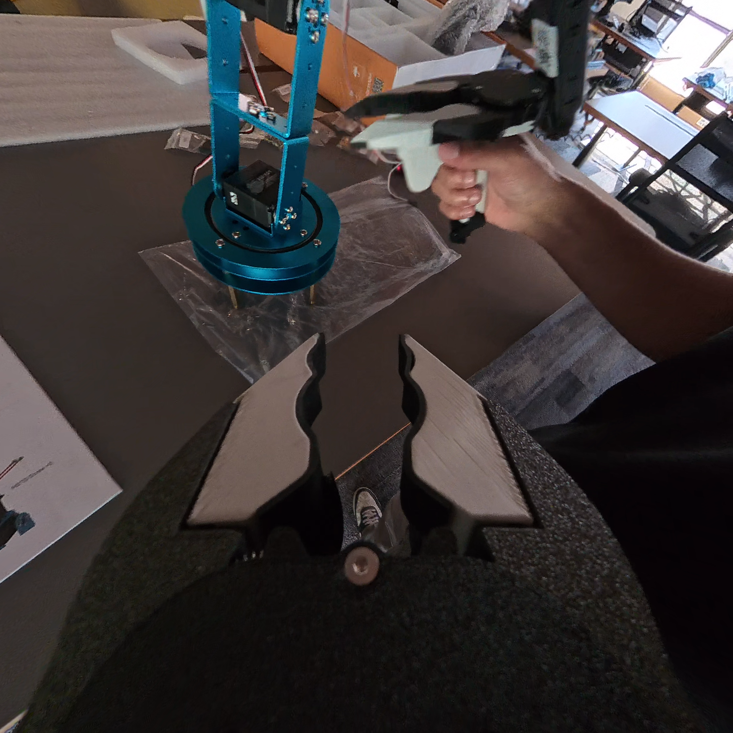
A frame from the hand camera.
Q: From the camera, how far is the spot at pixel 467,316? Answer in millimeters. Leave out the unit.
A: 346
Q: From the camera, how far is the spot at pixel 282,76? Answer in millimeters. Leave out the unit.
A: 503
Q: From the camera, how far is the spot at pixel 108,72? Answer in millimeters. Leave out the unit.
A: 402
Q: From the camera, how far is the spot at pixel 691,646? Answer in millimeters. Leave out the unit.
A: 149
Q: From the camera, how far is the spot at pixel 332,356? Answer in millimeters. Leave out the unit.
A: 287
